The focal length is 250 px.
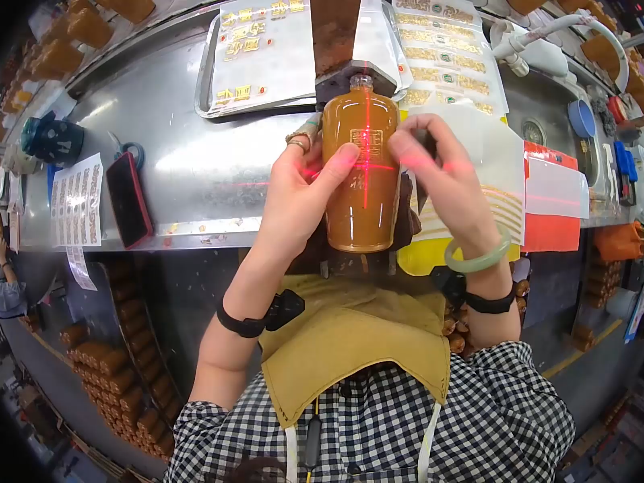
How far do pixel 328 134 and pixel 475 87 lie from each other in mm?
322

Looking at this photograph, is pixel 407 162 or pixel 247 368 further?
pixel 247 368

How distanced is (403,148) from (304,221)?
0.103 m

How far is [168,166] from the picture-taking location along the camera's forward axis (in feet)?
1.155

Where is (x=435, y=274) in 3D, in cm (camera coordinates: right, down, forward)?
(14.3, 4.3, 28.8)

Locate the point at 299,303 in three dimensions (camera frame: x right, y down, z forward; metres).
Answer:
(-0.030, 0.081, 0.314)

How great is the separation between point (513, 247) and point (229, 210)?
18.82 inches

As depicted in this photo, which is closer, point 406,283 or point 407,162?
point 407,162

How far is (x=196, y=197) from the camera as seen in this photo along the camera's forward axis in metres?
0.357

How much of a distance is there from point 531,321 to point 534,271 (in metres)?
0.313

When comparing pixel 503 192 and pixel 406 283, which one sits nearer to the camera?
pixel 503 192

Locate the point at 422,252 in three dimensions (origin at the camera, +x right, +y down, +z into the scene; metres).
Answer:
(0.150, 0.017, 0.350)

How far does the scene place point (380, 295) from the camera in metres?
0.392

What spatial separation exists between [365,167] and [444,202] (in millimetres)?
79

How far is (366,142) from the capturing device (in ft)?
0.696

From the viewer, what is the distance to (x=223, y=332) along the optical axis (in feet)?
0.888

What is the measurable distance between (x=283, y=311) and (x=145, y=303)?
1.192 m

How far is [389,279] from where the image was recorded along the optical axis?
45.3 cm

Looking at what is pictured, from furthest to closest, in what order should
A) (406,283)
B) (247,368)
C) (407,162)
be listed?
(406,283)
(247,368)
(407,162)

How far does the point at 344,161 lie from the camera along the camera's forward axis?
0.203 meters

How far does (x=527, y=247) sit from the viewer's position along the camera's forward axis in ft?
1.133

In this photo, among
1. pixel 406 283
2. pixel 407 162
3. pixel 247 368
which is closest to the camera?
pixel 407 162

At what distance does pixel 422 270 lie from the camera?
34.7cm
